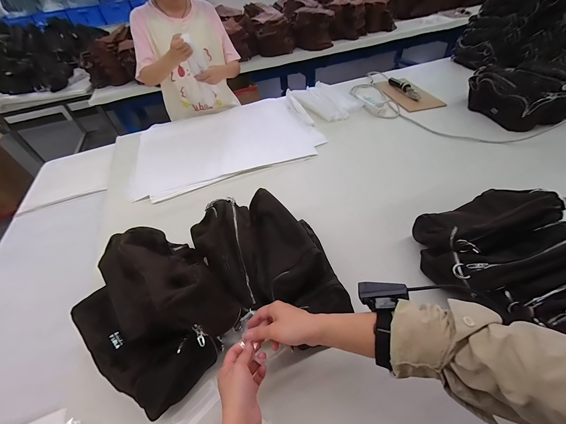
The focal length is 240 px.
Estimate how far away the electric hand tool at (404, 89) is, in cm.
123.9
